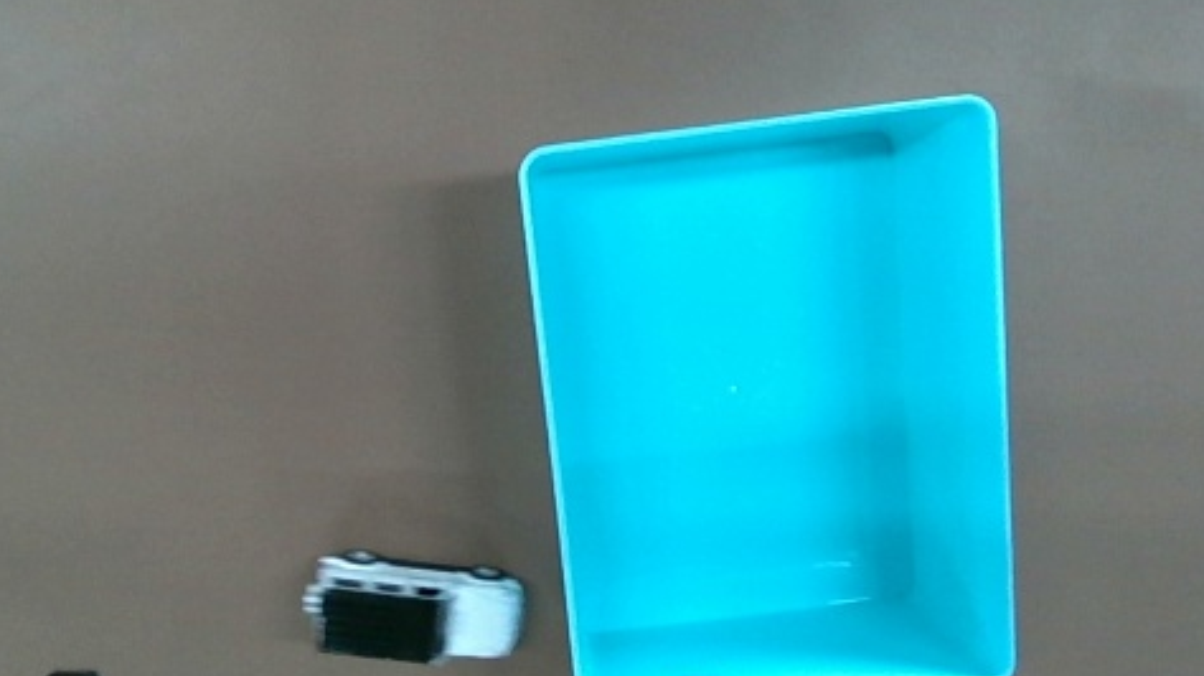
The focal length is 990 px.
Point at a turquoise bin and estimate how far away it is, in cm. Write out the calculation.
Pixel: (770, 296)
Edges: (550, 439), (1005, 390)
Size in the image = √((1005 − 550)² + (439 − 390)²) = 458 px
True size ≈ 25.6 cm
Distance from the camera = focal length × true size ÷ size in the image = 990 × 25.6 ÷ 458 = 55.3 cm
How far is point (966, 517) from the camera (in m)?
0.57
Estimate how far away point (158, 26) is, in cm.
58.2
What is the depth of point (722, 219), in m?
0.60
